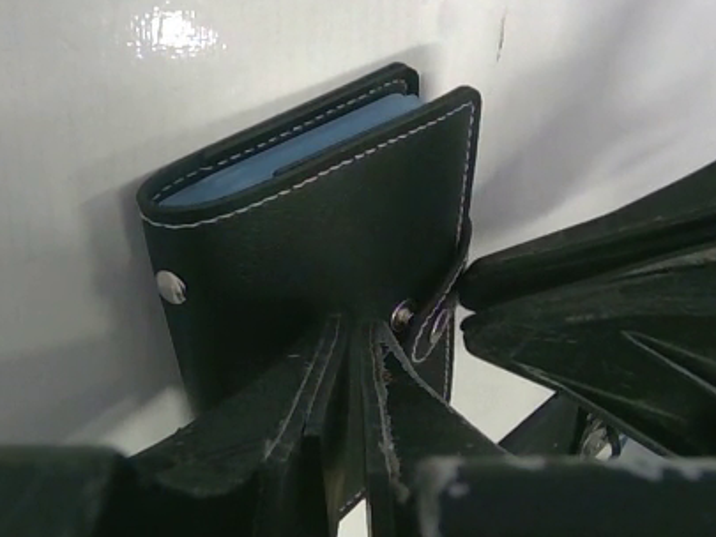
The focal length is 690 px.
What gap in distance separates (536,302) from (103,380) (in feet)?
0.320

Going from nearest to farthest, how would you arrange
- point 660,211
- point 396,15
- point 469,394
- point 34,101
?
point 34,101
point 396,15
point 660,211
point 469,394

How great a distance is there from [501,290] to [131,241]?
0.317ft

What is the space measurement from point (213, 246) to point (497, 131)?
109mm

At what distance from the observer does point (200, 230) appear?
0.382 ft

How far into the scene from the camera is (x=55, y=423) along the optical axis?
0.129m

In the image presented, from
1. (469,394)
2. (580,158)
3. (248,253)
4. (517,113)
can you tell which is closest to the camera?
(248,253)

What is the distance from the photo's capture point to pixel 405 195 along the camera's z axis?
0.492 ft

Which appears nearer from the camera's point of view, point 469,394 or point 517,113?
point 517,113

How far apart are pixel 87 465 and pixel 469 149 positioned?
5.39 inches

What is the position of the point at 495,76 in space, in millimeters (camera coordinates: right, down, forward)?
(37, -52, 186)

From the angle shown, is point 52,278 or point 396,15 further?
point 396,15

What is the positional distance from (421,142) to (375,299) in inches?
1.49

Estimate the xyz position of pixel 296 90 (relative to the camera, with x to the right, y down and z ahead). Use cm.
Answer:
(-1.2, -3.5, 13.6)

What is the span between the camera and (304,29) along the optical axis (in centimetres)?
13.1

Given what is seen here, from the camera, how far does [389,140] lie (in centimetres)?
13.9

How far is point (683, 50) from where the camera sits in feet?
0.918

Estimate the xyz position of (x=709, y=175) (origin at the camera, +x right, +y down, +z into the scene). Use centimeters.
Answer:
(9.0, -2.4, 17.4)

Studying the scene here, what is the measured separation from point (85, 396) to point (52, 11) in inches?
2.76

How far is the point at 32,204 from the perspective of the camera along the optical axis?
0.351 ft

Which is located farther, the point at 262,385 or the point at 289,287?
the point at 289,287

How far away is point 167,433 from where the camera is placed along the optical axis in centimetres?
15.2

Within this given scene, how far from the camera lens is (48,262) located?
0.113 metres
